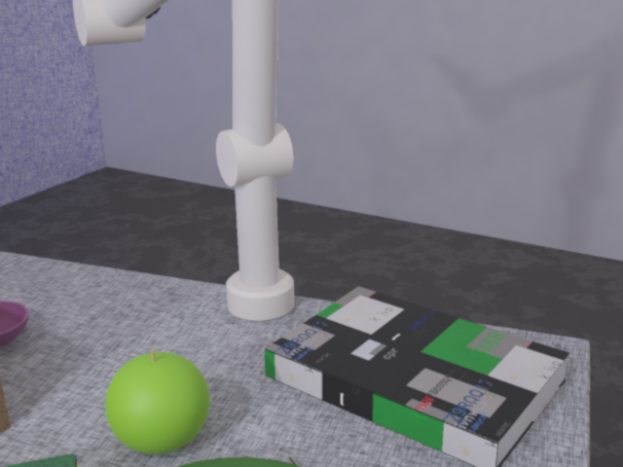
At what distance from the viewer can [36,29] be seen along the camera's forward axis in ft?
11.96

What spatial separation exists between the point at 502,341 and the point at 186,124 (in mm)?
3317

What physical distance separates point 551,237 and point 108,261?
183.5 cm

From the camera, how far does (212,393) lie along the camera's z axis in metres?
0.68

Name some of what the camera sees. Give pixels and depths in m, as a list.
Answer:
- book (421, 374): 0.649 m

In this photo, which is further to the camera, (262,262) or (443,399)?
(262,262)

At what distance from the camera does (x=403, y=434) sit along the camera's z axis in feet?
2.03

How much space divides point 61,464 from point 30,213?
10.621ft

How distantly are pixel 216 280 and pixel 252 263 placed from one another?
82.10 inches

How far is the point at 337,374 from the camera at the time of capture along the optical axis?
651 mm

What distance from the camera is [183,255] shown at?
10.070 feet

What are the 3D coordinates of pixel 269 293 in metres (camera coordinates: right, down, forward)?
(-0.045, 0.064, 0.788)

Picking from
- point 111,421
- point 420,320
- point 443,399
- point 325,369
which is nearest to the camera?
point 111,421

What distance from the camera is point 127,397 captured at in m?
0.57

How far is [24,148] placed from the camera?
371.2 centimetres

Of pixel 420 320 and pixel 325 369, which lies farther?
pixel 420 320

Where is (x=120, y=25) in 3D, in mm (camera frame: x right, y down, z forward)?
(-199, -216, 768)

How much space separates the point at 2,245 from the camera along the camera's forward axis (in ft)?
10.46
